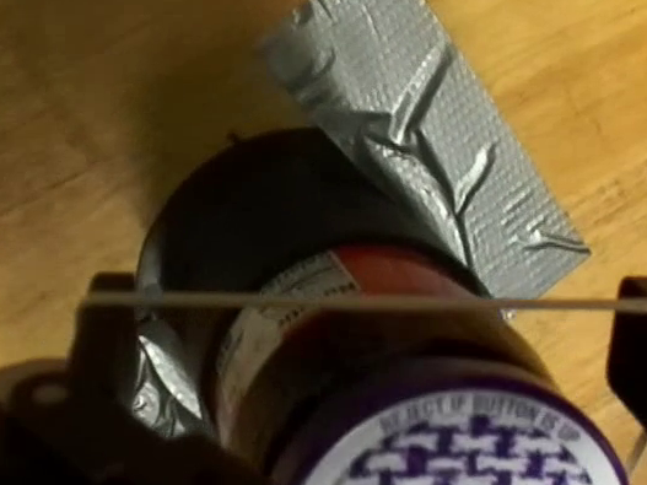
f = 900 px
The z-distance from the camera to point x=469, y=475 is 0.173 m.
The range from the camera to point x=97, y=122 is 0.260 m.
Of the two, point x=411, y=54 and point x=575, y=345, the farther is point x=575, y=345.
From the viewpoint of this photo, point x=50, y=73 is 0.252 m away.
The distance between the lens and point x=317, y=179 is 0.255 m.
The distance from the camera to point x=22, y=242 is 0.266 m.
